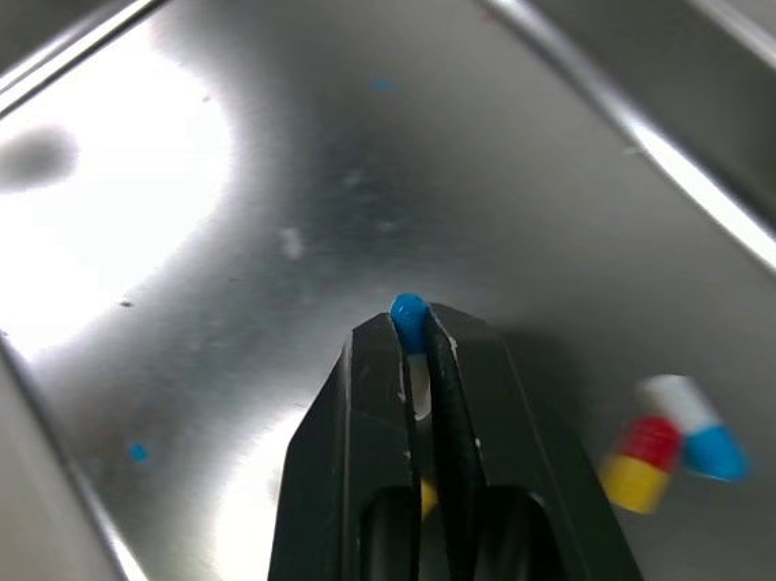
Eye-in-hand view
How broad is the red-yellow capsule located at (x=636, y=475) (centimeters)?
Maybe 1.1cm.
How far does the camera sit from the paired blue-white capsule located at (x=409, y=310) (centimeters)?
Estimated at 10.3cm.
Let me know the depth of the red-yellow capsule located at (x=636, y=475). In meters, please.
0.108m.
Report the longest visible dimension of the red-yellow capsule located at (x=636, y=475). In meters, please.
That's around 0.021m.
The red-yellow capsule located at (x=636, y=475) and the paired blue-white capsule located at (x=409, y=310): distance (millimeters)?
My estimate is 59mm.
